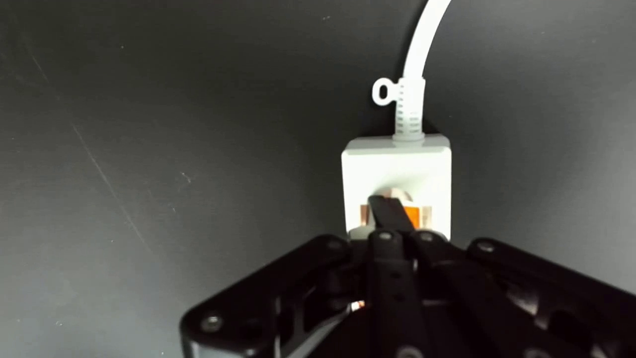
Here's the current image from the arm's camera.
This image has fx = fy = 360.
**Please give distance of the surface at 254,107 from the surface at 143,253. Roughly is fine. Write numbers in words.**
fourteen centimetres

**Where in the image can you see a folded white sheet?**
not found

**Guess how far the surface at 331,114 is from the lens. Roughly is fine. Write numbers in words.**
twenty centimetres

